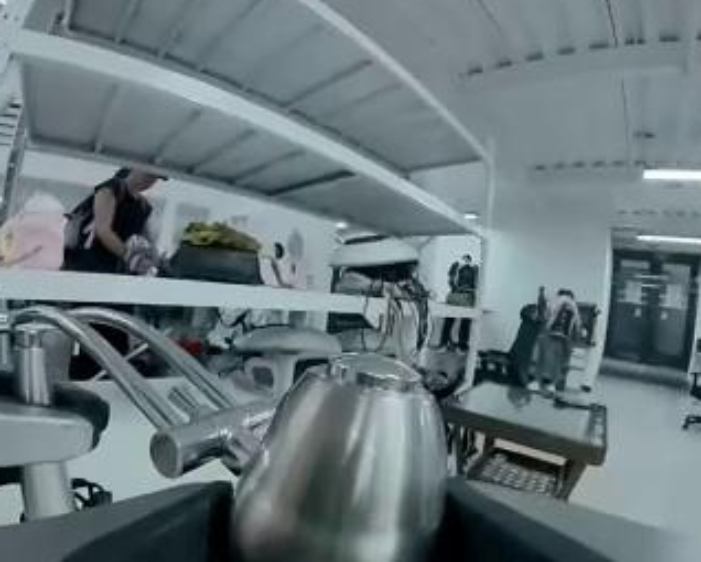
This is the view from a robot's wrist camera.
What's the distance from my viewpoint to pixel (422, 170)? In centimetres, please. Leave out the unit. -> 199.6
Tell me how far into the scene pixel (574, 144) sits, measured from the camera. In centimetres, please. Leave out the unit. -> 304.4
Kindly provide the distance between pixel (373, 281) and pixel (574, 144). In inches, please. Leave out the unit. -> 129.8
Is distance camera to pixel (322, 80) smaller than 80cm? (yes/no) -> No
